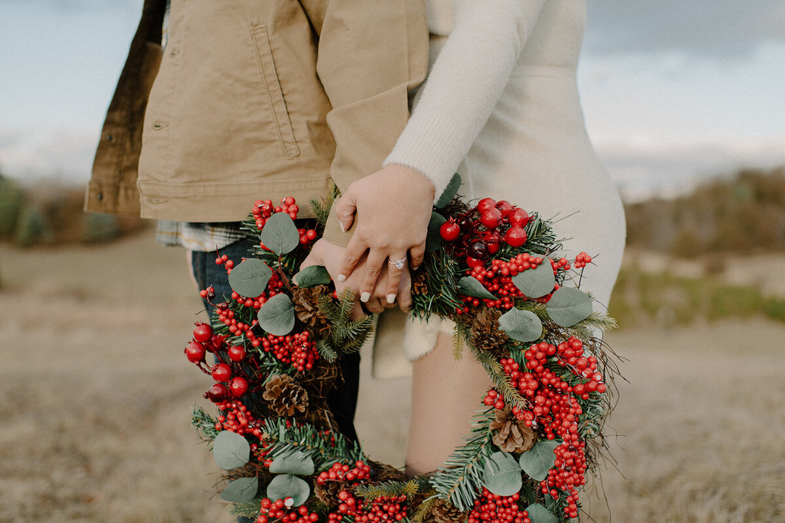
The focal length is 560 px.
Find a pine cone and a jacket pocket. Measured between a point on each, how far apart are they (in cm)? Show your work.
Pine cone: pixel (511, 433), depth ≈ 64.8 cm
Jacket pocket: pixel (274, 91), depth ≈ 66.0 cm
Gap across the image ≈ 48.4 cm
Depth gap = 66.0 - 64.8 = 1.2 cm
Straight-line distance = √(gap across the image² + depth gap²) = √(48.4² + 1.2²) = 48.4 cm
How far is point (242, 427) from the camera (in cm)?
70.7
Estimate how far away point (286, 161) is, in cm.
67.0
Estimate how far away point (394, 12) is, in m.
0.606
